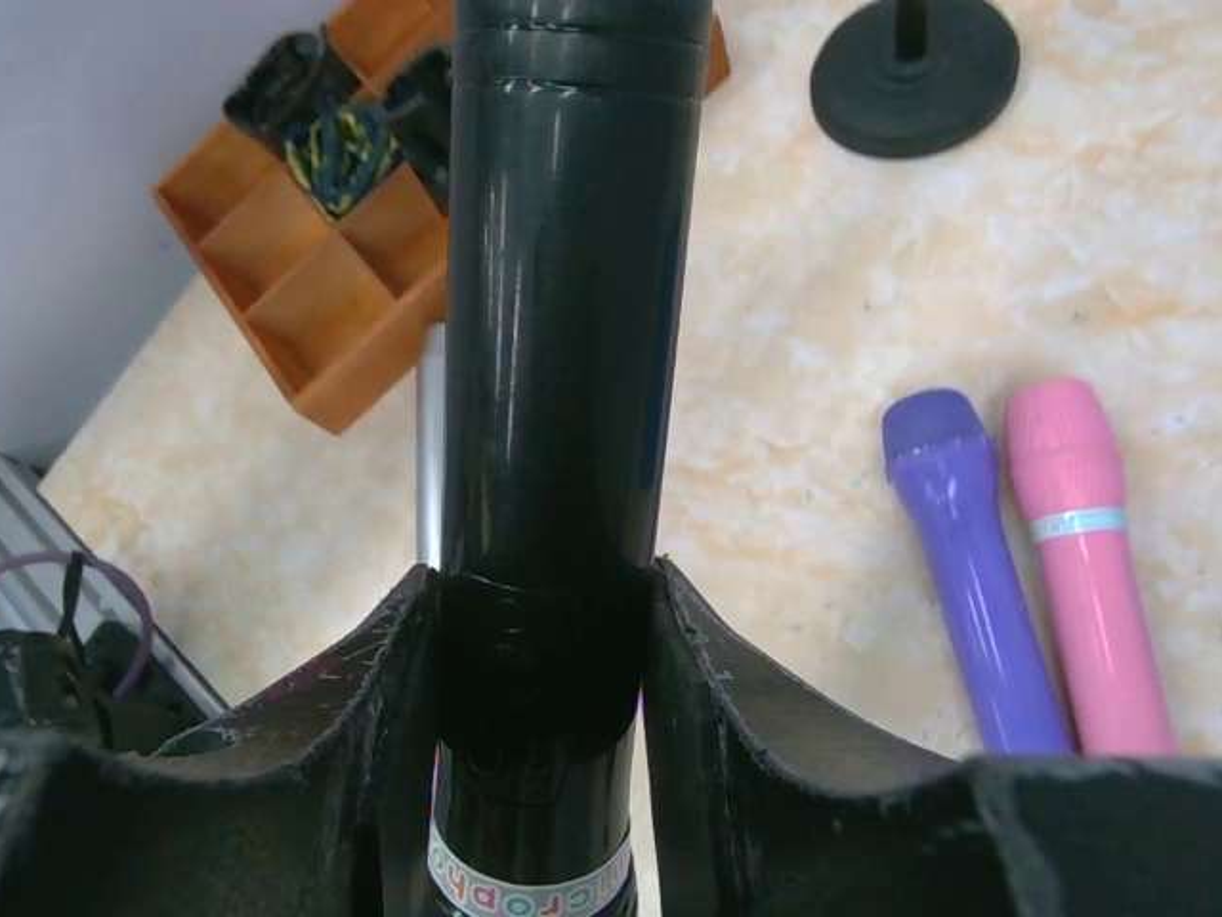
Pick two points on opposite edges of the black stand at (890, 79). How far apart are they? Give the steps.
True size ~ 10.9 cm
Endpoints: (812, 79), (1014, 79)
Size in pixels = 1014 - 812 = 202 px
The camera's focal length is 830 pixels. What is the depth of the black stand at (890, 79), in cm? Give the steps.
Depth = focal length * true size / size in pixels = 830 * 10.9 / 202 = 44.8 cm
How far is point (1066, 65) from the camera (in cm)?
45.2
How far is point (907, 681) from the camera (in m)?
0.380
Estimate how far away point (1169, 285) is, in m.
0.397
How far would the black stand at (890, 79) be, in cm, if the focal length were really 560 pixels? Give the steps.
Depth = focal length * true size / size in pixels = 560 * 10.9 / 202 = 30.2 cm
